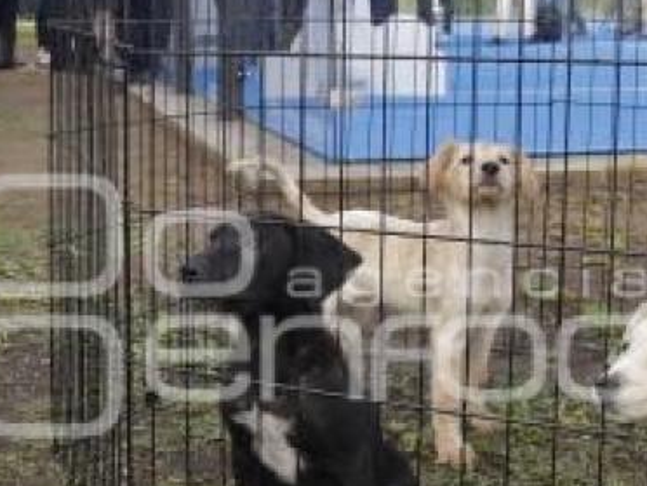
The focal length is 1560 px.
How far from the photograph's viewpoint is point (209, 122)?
21.3 ft

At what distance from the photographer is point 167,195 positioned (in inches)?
320

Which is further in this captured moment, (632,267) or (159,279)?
(632,267)

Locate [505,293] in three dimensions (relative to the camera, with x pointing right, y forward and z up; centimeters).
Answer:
(64, 546, -18)

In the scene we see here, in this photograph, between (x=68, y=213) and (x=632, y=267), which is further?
(x=632, y=267)

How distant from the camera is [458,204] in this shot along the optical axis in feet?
17.8

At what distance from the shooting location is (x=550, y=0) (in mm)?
9911

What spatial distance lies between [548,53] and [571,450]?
5.13 meters

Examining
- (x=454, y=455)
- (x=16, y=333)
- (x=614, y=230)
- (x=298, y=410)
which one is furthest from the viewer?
(x=614, y=230)

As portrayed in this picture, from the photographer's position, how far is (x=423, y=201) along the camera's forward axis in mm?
7022

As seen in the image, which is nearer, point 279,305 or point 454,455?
point 279,305

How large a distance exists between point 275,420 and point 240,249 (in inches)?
16.6

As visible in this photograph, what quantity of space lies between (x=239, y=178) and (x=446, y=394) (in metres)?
1.10

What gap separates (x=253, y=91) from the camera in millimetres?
8532

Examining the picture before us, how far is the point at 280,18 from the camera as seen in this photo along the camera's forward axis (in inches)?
282

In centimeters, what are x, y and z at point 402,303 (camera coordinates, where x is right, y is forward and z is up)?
(28, 549, -21)

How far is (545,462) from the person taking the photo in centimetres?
480

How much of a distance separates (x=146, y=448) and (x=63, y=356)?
0.41m

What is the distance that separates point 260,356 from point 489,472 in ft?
4.23

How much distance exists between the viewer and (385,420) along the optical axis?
5.37 metres

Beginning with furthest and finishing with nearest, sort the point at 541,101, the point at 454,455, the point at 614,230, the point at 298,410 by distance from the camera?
the point at 541,101 → the point at 614,230 → the point at 454,455 → the point at 298,410

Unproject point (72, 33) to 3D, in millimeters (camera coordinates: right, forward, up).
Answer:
(-665, 4164, 552)

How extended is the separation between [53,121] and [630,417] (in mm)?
2519
